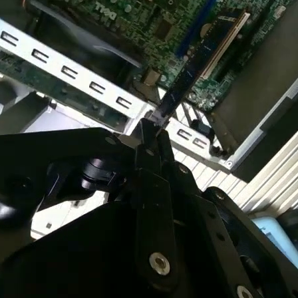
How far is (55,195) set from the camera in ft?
0.295

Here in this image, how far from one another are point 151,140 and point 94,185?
43 mm

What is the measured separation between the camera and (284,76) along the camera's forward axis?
257mm

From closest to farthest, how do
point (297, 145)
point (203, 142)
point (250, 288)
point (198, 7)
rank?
point (250, 288) < point (203, 142) < point (198, 7) < point (297, 145)

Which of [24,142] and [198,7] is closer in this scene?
[24,142]

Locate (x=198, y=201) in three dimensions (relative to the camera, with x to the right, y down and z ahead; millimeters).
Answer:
(17, 19, 94)

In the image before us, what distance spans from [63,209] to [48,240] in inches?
16.97

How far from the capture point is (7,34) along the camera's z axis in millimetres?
172

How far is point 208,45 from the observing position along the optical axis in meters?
0.145

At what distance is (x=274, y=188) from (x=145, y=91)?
295 millimetres

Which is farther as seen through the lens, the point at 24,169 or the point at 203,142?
the point at 203,142

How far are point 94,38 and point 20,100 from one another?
0.617 ft

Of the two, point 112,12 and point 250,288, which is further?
point 112,12

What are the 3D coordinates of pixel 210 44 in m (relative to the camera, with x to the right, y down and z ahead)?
(0.034, -0.057, 0.144)

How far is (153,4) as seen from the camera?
30.2cm

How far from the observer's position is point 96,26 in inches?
9.79

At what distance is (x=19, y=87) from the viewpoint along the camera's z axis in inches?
13.91

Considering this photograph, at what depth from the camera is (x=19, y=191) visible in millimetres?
68

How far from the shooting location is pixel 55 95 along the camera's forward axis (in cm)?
28.9

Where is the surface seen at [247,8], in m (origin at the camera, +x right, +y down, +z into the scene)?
(0.114, -0.164, 0.305)

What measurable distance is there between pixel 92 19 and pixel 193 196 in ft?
0.937

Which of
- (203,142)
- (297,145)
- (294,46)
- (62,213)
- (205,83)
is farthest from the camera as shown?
(62,213)

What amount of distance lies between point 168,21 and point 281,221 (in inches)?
15.35
